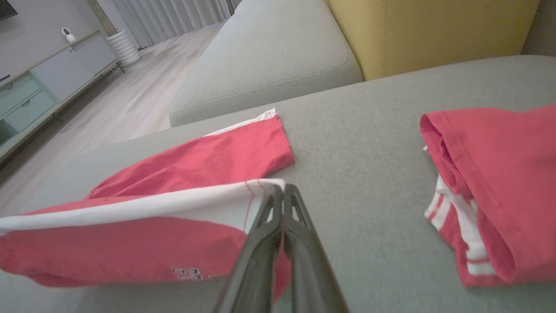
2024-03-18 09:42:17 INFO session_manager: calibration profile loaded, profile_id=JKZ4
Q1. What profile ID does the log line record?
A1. The log line records the profile ID JKZ4.

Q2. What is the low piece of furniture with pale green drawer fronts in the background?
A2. It is a low cabinet.

Q3. From where this photo was taken, how far away is the spot at pixel (x=162, y=73)? Use cm.
A3. 233.0 cm

Q4. distance from camera to the yellow back cushion near (x=427, y=22)? Use cm.
A4. 44.0 cm

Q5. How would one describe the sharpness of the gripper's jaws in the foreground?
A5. Somewhat blurred

Q6. How far apart are the yellow back cushion near (x=427, y=22) and the garment near (x=176, y=202) in real space, point to point? Use cm.
A6. 53.5 cm

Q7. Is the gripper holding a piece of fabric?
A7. Yes, the gripper is holding a piece of fabric.

Q8. Depth ordering question: the low cabinet near (x=29, y=88) in front of the garment near (x=176, y=202) relative to the camera?
A8. no

